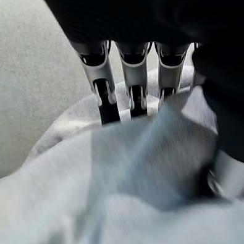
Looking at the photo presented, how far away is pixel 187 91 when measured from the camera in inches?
3.99

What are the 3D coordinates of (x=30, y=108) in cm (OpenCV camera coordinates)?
(-8.7, -1.2, 20.7)

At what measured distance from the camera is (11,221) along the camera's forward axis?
10.7 cm

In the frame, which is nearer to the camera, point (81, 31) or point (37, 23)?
point (81, 31)

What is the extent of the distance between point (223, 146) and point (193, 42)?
0.041 m

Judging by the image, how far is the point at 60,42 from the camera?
22.0 centimetres

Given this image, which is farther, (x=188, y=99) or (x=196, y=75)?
(x=196, y=75)

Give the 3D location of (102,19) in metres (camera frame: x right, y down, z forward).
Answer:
(-0.006, -0.034, 0.069)

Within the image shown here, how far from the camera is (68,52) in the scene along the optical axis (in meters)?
0.223

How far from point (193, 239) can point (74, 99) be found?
185 mm

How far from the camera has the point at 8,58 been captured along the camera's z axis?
19.5cm

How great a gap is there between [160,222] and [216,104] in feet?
0.200

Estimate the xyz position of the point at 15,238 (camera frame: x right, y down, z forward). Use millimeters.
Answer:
(-52, 58, 102)

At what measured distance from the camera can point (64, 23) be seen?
7.6 cm

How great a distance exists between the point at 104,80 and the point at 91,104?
0.048 metres

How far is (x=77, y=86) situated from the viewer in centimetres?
22.7

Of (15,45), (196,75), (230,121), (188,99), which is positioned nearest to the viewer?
(230,121)

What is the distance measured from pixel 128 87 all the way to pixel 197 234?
0.106 meters

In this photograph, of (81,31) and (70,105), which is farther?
(70,105)

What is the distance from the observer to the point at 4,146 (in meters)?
0.199

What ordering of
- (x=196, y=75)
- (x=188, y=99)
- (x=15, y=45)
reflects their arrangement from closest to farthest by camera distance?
(x=188, y=99)
(x=196, y=75)
(x=15, y=45)

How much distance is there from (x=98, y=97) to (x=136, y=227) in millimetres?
95

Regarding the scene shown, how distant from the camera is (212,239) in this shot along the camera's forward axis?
77 mm
